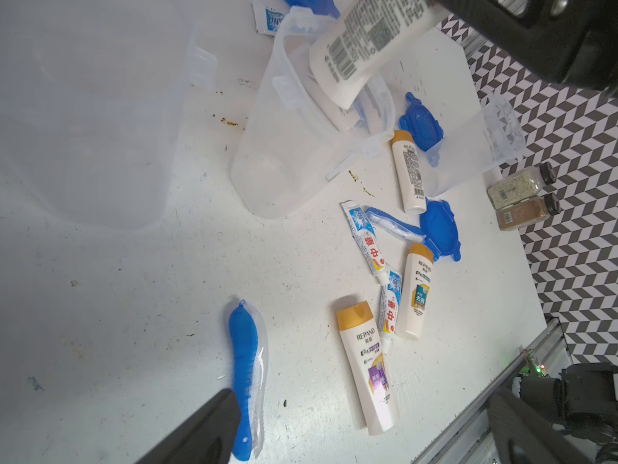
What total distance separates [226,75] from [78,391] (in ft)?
0.894

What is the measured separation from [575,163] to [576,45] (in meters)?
0.627

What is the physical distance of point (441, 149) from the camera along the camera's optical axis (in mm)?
386

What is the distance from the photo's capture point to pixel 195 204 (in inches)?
9.55

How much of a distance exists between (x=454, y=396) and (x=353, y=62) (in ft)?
1.266

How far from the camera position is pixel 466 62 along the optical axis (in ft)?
2.235

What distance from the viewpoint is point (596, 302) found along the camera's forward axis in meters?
0.470

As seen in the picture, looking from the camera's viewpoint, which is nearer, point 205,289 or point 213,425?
point 213,425

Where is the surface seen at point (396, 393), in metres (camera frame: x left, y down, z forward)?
(-0.101, 0.175, 0.279)

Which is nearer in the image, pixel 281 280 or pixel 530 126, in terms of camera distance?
pixel 281 280

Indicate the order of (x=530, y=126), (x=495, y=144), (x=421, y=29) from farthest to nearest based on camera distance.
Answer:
(x=530, y=126) → (x=495, y=144) → (x=421, y=29)

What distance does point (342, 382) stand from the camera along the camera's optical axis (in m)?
0.254

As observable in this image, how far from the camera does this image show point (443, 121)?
51.9 centimetres

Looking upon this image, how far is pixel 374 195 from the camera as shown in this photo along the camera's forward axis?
354mm

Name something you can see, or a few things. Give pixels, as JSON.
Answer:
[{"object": "clear plastic jar", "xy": [272, 172]}]

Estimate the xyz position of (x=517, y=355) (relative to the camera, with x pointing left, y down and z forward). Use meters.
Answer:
(-0.393, 0.218, 0.419)

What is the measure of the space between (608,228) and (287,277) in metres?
0.679

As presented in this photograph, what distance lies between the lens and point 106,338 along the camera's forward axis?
19.2 cm
